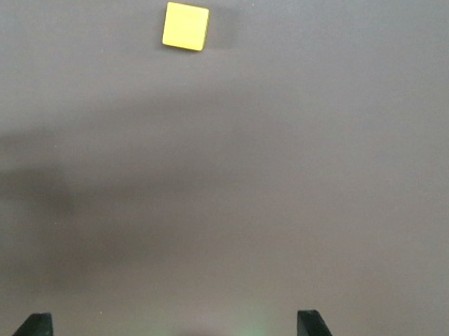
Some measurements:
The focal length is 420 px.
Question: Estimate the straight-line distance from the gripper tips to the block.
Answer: 16.1 inches

